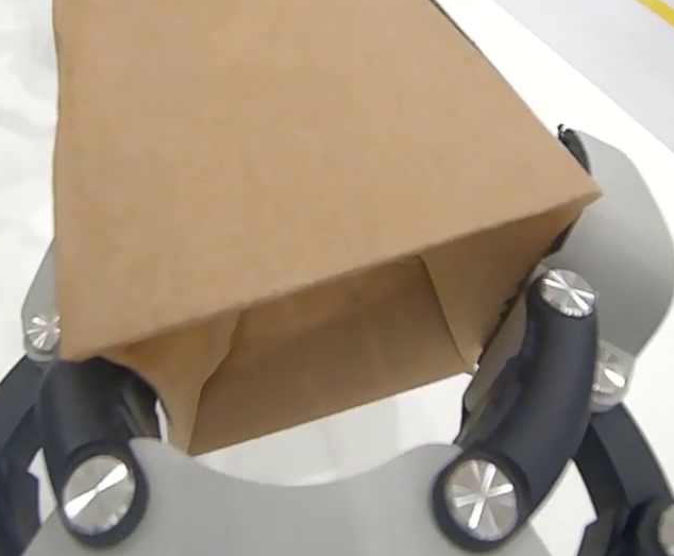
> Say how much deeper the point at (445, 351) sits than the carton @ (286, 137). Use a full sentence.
The point at (445, 351) is farther from the camera than the carton @ (286, 137) by 3.3 centimeters.
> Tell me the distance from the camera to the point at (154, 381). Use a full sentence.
The image puts the point at (154, 381) at a depth of 8.1 centimeters.
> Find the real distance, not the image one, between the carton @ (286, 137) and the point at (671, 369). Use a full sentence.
The straight-line distance between the carton @ (286, 137) and the point at (671, 369) is 27.1 centimeters.
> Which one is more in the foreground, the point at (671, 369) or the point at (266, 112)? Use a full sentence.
Between the point at (671, 369) and the point at (266, 112), the one that comes first in depth is the point at (266, 112).
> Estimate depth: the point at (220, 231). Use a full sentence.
The distance from the camera to the point at (220, 231) comes out to 7.1 centimeters.
